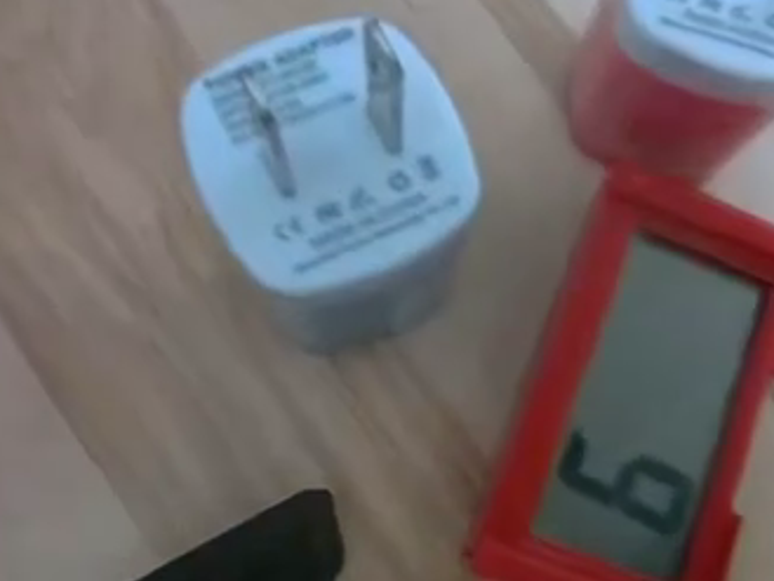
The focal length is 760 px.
Q1. The grey display — how wide is it in reality? Use centimetres.
A1. approximately 2.1 centimeters

Q2. Estimate, in the real 3D scene, the distance from the grey display at 624,488 to the white adapter at 332,161. Use centimetres.
A2. approximately 5.7 centimeters

Q3. Could you tell me how long the grey display is in the real world? Use centimetres.
A3. approximately 4.5 centimeters

Q4. which one closer to camera, the white adapter at 332,161 or the grey display?
A4. the white adapter

